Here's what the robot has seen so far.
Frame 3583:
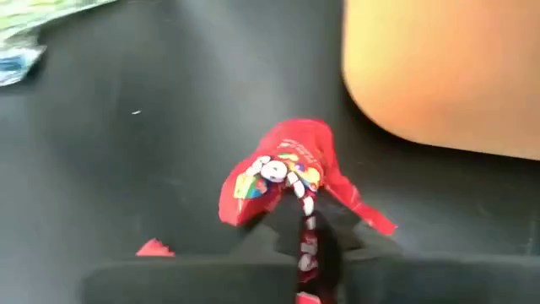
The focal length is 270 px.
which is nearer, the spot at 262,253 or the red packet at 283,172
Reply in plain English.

The spot at 262,253, I think.

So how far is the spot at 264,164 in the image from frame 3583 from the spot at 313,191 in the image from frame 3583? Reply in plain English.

Best guess: 2.1 cm.

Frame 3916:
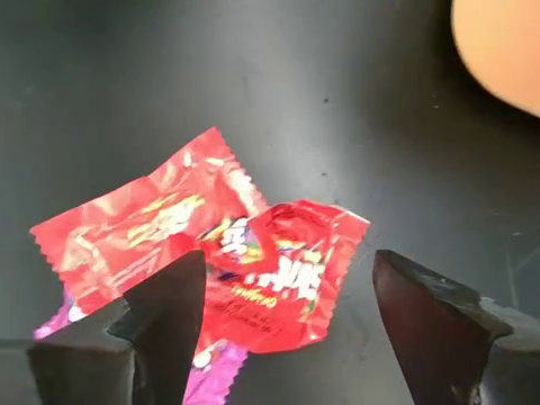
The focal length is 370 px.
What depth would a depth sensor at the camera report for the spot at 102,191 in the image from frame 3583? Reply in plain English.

Roughly 14.4 cm from the viewpoint.

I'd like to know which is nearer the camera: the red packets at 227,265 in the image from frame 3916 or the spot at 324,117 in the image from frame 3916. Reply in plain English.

The red packets at 227,265 in the image from frame 3916, I think.

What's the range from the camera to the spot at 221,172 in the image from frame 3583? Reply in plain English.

About 14.2 cm.

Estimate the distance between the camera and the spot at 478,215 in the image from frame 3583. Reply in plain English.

The camera is 12.3 cm from the spot at 478,215 in the image from frame 3583.

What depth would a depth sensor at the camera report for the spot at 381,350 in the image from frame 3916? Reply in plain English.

About 15.8 cm from the camera.

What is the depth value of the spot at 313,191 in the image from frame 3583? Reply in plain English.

The spot at 313,191 in the image from frame 3583 sits about 9.9 cm away.

